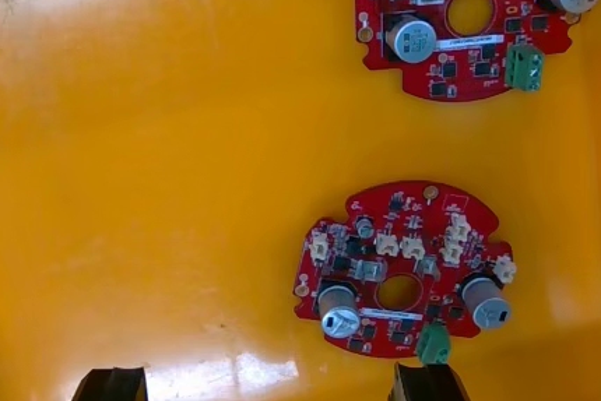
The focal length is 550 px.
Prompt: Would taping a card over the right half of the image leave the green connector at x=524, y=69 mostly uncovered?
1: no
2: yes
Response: 1

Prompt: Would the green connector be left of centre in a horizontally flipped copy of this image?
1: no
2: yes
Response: 2

